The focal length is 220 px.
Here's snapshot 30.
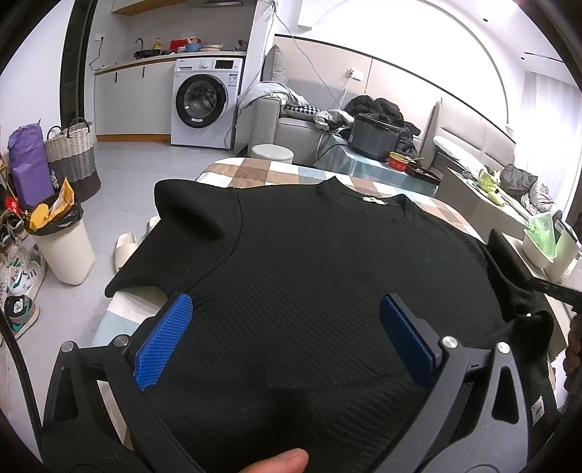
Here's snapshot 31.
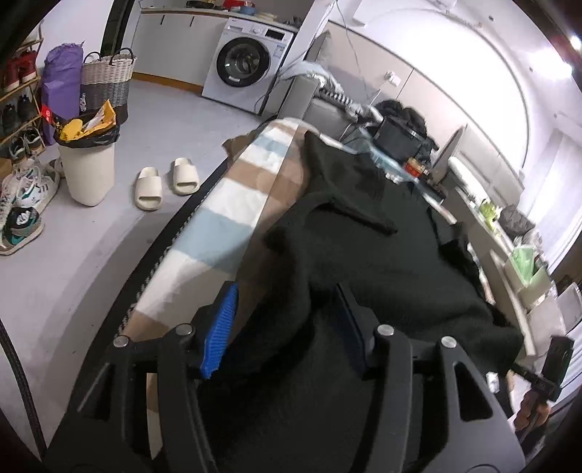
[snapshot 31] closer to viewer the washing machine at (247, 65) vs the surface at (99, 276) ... The surface at (99, 276).
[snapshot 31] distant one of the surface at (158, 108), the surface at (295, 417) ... The surface at (158, 108).
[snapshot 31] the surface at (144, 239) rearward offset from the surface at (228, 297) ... 0.647 m.
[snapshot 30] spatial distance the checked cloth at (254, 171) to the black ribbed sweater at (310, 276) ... 0.366 m.
